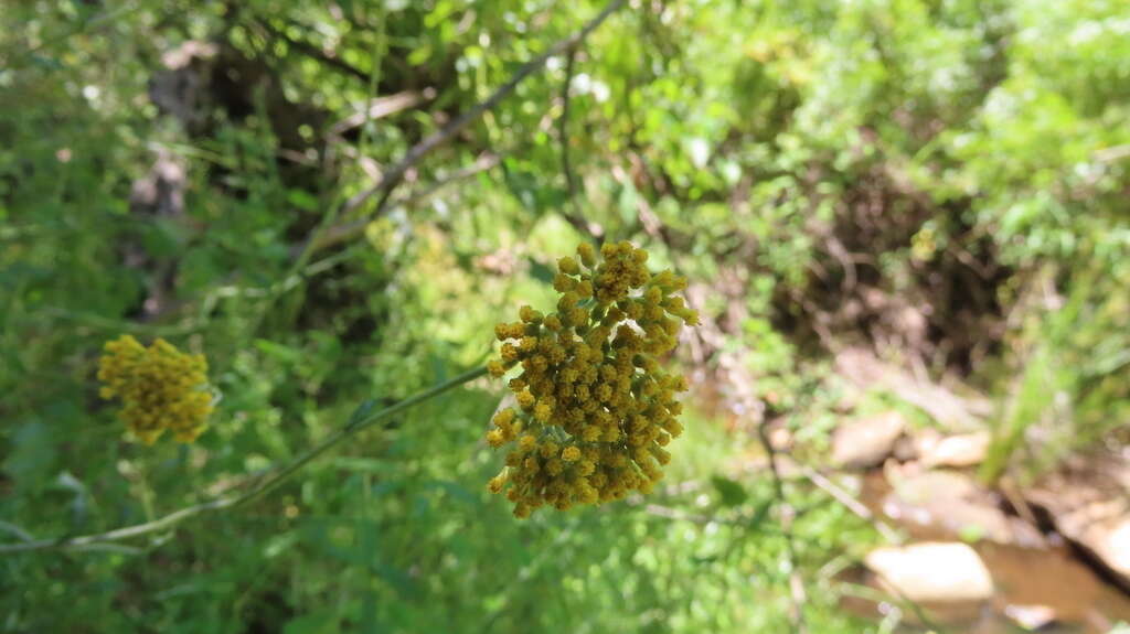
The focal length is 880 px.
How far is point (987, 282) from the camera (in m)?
2.685
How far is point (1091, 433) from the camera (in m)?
2.241
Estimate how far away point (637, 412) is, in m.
0.561
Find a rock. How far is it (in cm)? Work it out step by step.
Position in the image: (951, 507)
Edge pixels: (892, 489), (1042, 538)
Apparent size = sqrt((1042 - 892)**2 + (538 - 489)**2) = 158 px
Actual size ~ 40.0 cm
Distance from the camera = focal length * actual size / apparent size = 880 * 40.0 / 158 = 222.8 cm
